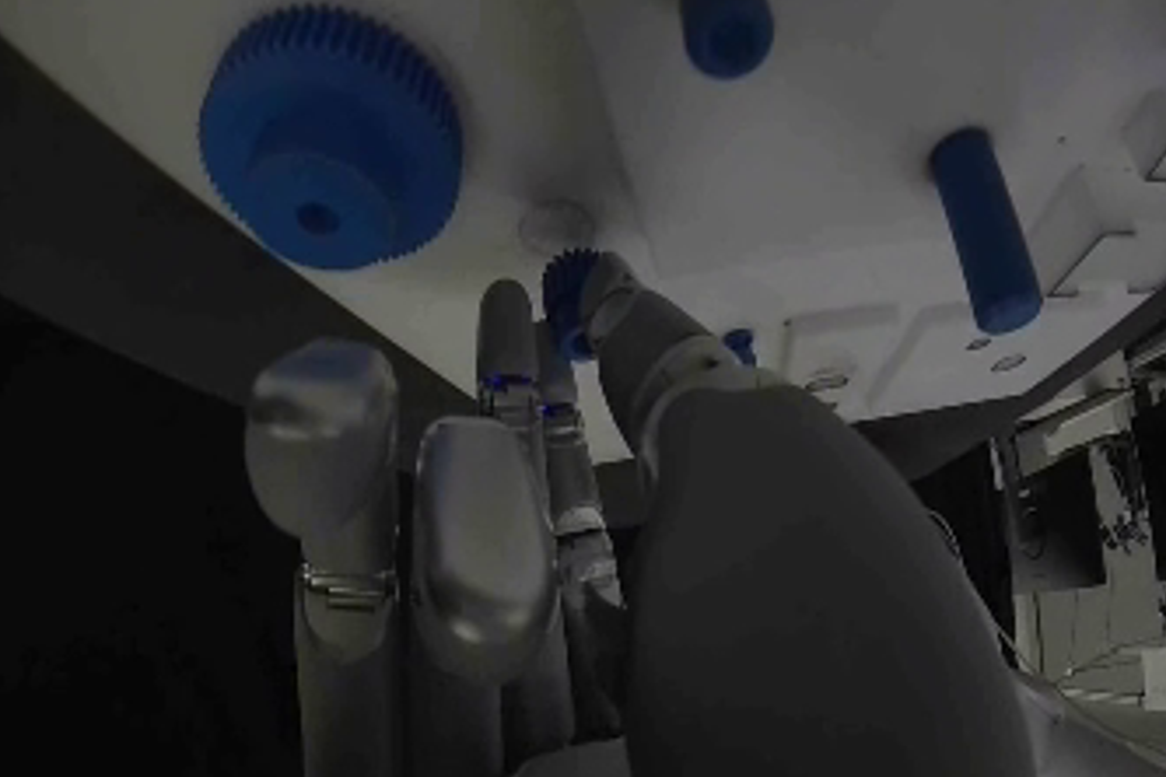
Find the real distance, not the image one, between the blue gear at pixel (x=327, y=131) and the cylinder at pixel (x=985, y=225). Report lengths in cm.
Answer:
13.8 centimeters.
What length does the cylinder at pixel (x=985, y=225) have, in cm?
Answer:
3.9 centimeters.
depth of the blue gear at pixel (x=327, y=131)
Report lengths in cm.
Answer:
7.0 centimeters.
